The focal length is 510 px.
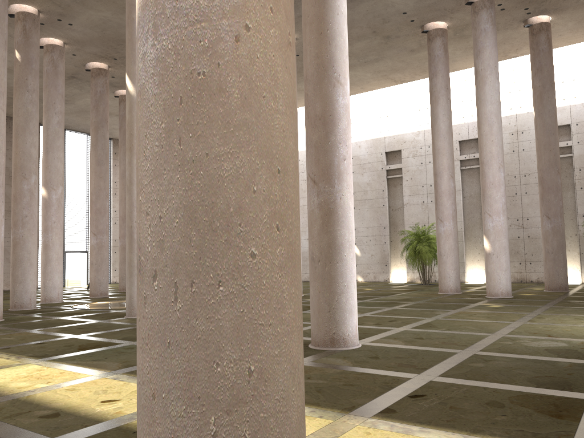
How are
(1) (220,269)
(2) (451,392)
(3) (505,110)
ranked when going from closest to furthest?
(1) (220,269) < (2) (451,392) < (3) (505,110)

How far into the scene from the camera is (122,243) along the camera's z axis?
2601cm

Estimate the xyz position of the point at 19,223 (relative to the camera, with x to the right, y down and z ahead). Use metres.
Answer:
(-9.19, 0.14, 17.02)

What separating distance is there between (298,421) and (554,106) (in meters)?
20.3

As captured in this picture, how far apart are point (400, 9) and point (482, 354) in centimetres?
1479

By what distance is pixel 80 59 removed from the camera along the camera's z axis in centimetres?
2234

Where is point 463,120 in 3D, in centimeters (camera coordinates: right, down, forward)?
(890, -514, 2628)

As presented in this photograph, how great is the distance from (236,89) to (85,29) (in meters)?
20.2

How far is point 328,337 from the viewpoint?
8.21m

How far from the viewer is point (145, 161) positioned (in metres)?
2.28

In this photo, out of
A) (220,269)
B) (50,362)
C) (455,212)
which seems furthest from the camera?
(455,212)

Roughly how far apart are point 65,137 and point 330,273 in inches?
1206

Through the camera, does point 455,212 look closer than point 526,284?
Yes

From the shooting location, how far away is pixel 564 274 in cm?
1872

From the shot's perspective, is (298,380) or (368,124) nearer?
(298,380)

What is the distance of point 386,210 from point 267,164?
1056 inches

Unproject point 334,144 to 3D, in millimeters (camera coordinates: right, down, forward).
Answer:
(709, -1241, 8435)

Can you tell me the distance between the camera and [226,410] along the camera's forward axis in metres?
2.07

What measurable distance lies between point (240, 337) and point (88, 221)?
35311 mm

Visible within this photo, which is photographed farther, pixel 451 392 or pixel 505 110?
pixel 505 110

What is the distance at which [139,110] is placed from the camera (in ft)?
7.73

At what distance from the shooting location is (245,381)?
210 cm

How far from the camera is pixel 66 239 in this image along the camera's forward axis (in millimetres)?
33569
